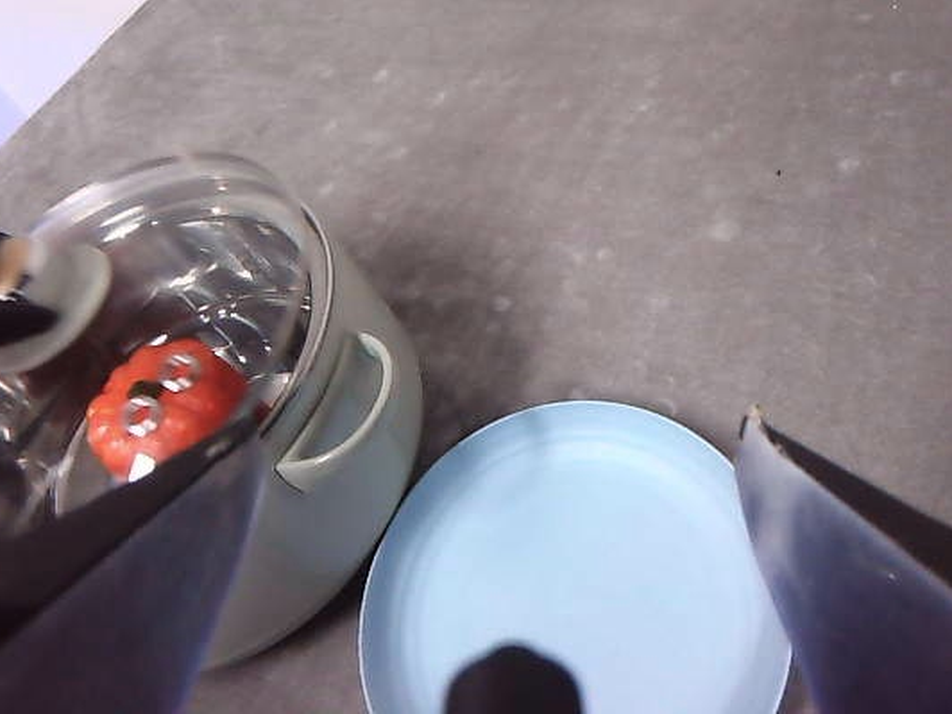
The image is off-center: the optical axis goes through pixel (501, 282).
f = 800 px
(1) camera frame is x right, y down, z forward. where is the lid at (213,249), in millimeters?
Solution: -170, -19, 479
